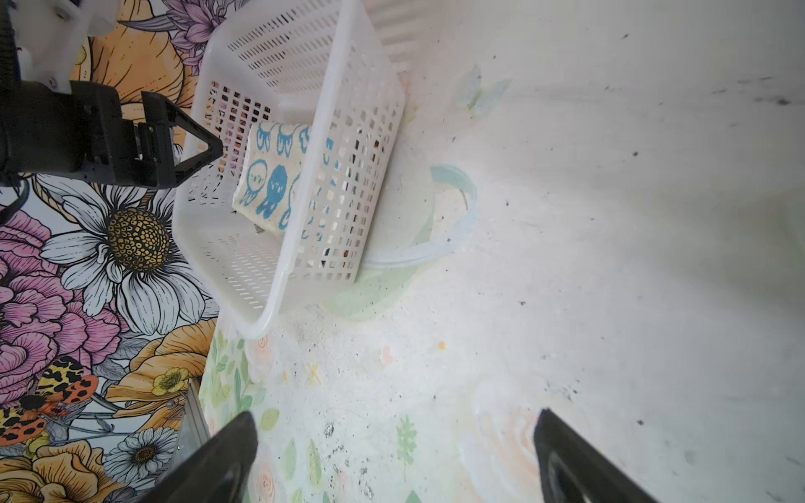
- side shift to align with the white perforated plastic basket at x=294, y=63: 11.2 cm to the left
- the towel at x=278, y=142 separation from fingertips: 35.9 cm
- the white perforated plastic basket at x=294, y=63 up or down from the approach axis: up
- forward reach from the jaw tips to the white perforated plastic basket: 33.3 cm
